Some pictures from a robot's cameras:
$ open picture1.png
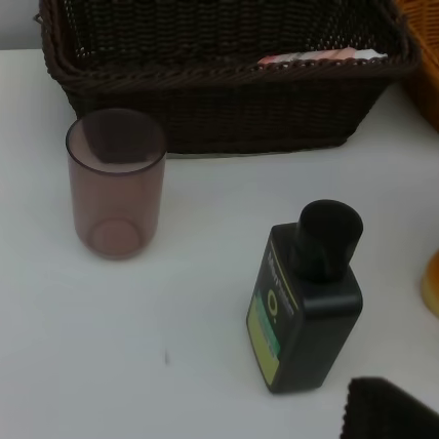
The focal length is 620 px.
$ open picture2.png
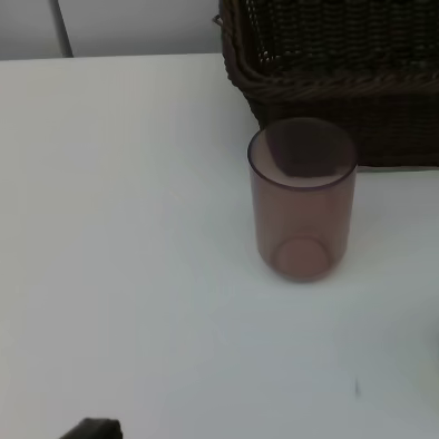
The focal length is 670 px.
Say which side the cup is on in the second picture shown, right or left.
Right.

